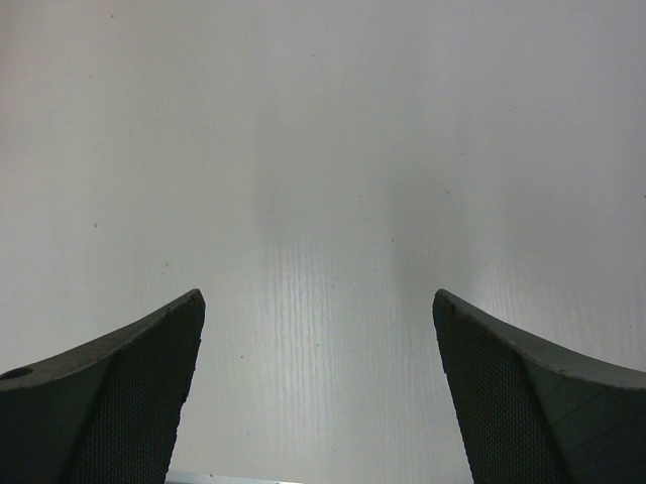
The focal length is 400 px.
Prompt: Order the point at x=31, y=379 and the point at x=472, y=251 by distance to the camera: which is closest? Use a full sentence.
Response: Of the point at x=31, y=379 and the point at x=472, y=251, the shallower in depth is the point at x=31, y=379.

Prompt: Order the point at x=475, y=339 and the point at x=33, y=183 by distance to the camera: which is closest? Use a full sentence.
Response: Of the point at x=475, y=339 and the point at x=33, y=183, the shallower in depth is the point at x=475, y=339.

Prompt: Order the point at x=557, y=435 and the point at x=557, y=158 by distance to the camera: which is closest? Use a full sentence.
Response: Of the point at x=557, y=435 and the point at x=557, y=158, the shallower in depth is the point at x=557, y=435.

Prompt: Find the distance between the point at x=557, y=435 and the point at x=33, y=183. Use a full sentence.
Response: The real-world distance between the point at x=557, y=435 and the point at x=33, y=183 is approximately 44.2 cm.

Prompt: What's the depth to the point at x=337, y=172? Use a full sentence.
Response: The distance from the camera to the point at x=337, y=172 is 28.7 cm.

